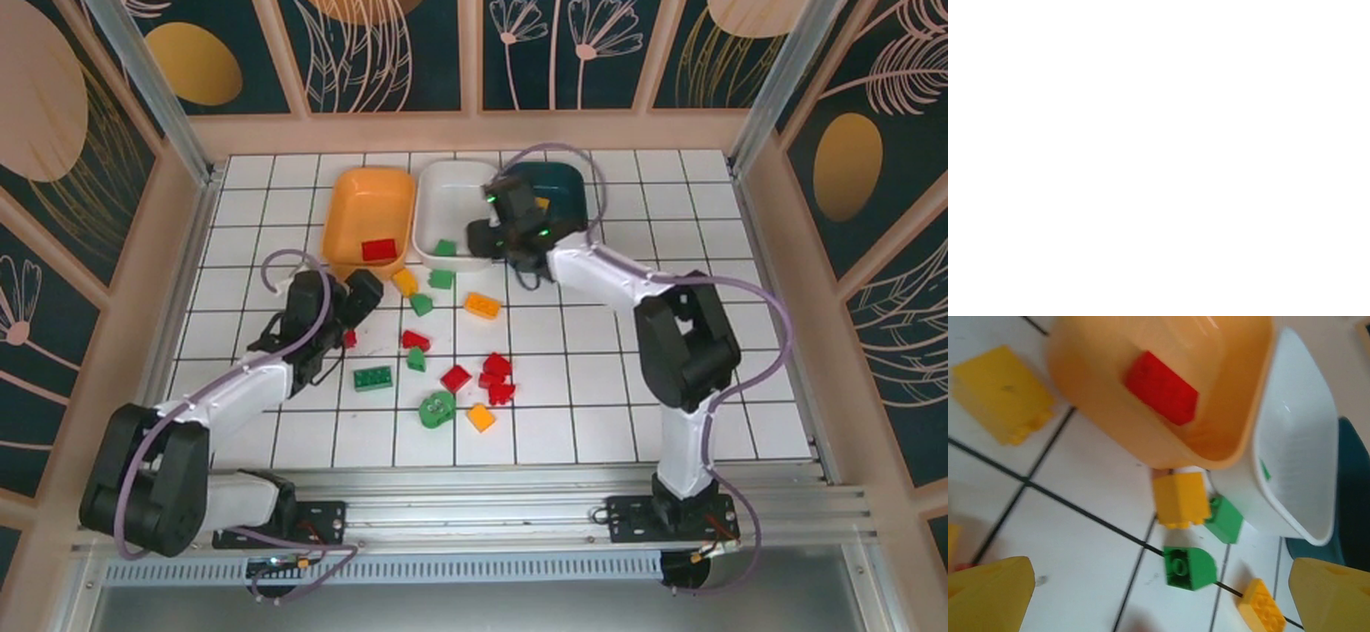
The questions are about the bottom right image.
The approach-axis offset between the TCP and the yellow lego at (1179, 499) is 101 millimeters.
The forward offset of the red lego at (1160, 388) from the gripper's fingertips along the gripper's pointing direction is 155 millimeters.
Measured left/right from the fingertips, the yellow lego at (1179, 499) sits 14 millimeters right.
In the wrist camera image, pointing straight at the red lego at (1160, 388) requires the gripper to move up.
